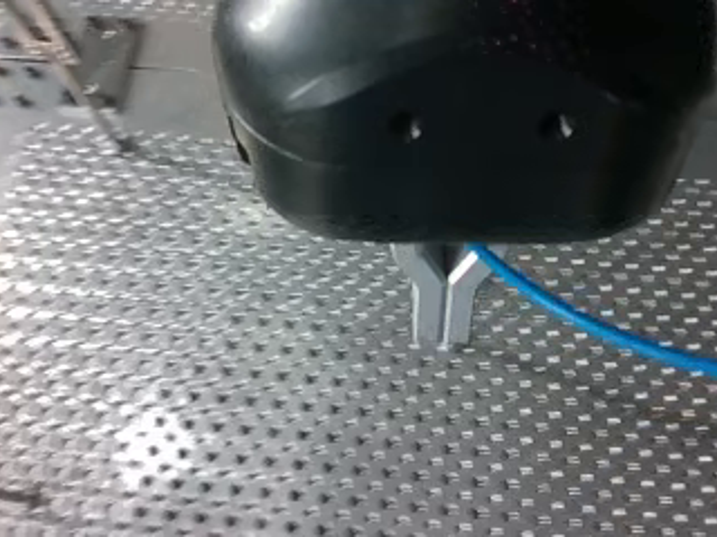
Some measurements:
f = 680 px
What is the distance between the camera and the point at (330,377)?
19.0 inches, roughly.
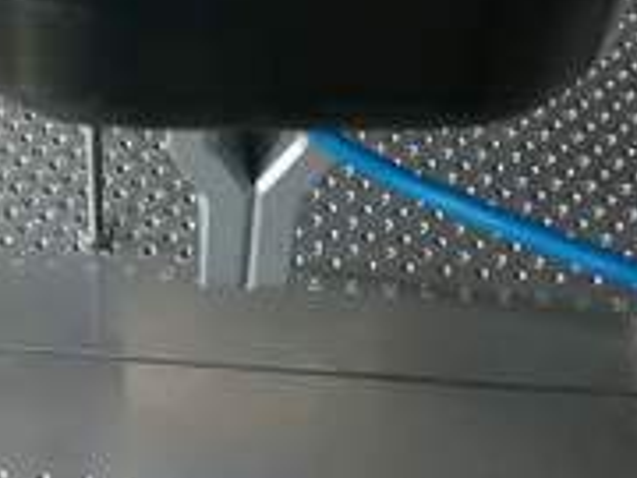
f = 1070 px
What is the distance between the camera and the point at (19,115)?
25.0 inches, roughly.
